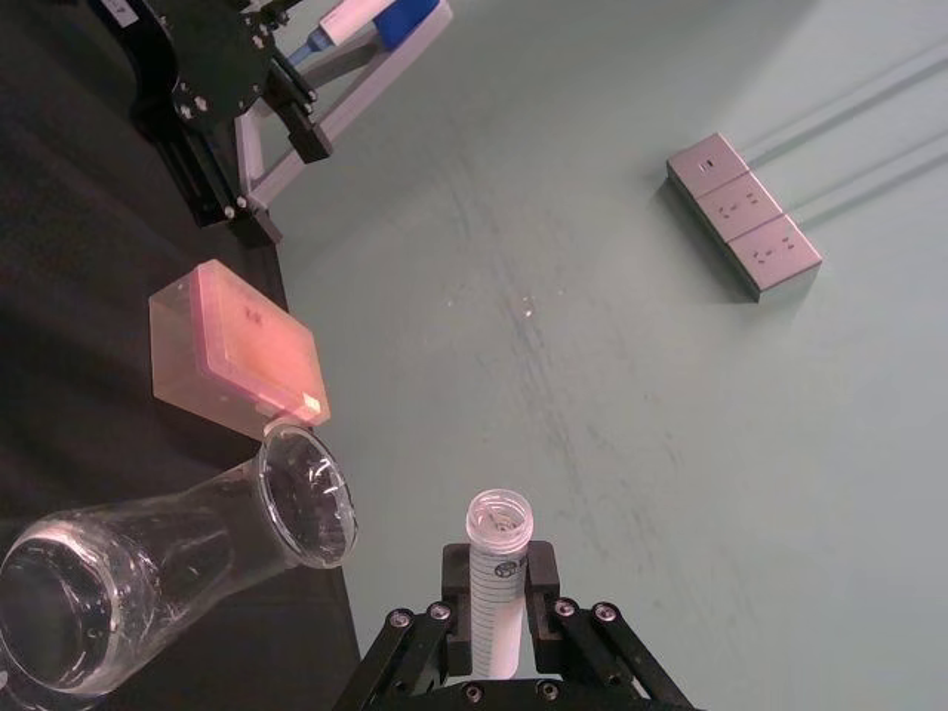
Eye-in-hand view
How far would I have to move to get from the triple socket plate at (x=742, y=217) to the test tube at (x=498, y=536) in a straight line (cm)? about 78 cm
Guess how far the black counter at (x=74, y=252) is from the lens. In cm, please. about 34 cm
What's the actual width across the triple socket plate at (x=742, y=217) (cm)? about 9 cm
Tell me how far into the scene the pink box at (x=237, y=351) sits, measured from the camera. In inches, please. about 14 in
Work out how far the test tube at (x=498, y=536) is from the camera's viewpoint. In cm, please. about 15 cm
